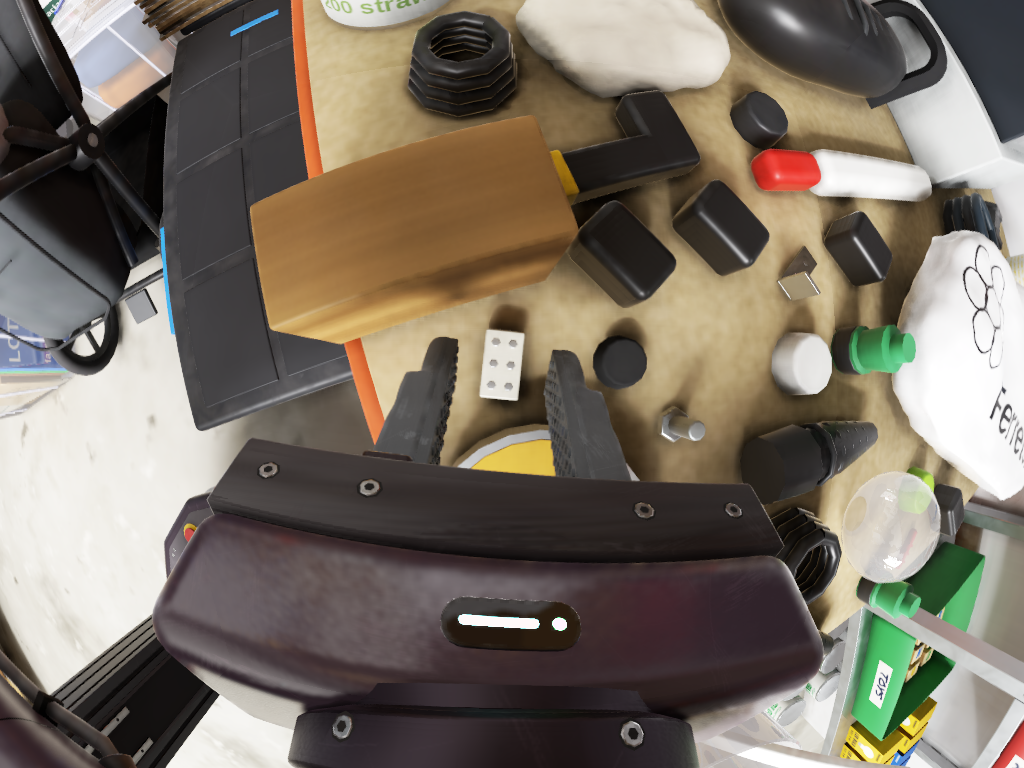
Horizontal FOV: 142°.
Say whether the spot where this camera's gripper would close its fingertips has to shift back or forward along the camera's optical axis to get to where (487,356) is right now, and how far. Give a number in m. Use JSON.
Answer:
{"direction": "forward", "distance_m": 0.027}

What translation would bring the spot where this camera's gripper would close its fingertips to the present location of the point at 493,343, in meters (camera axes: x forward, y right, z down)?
(0.026, -0.005, -0.011)

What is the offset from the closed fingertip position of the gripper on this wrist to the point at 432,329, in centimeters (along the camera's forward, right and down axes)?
(3.7, -3.6, -2.0)

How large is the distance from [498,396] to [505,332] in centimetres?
3.0

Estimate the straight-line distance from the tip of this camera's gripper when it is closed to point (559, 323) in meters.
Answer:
0.055

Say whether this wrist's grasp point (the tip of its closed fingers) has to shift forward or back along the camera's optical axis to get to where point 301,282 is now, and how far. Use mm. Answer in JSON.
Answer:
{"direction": "back", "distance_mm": 41}

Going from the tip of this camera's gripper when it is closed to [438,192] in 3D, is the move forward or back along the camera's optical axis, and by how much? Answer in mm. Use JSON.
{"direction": "back", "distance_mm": 39}

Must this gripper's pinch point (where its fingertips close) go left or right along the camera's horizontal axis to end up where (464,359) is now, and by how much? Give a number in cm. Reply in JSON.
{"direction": "left", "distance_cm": 2.0}

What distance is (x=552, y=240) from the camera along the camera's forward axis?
0.426 feet

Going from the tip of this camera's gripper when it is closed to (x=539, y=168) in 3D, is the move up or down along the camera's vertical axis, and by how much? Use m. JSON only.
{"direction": "up", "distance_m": 0.066}

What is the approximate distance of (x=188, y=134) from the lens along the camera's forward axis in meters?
0.485

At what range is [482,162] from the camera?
4.95 inches

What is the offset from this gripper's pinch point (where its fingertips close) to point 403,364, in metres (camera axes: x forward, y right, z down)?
(0.036, -0.050, -0.002)

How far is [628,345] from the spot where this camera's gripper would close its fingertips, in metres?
0.070

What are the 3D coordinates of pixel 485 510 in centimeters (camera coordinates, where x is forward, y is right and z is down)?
(6.9, -0.5, 2.2)

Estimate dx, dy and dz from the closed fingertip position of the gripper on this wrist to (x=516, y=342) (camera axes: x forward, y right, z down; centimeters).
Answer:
(2.7, 0.6, -1.2)

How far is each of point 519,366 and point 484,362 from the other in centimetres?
1.6

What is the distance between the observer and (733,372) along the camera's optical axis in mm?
213

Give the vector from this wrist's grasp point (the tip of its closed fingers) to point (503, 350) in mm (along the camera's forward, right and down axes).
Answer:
(27, 0, -8)

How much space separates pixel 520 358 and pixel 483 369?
0.018 meters
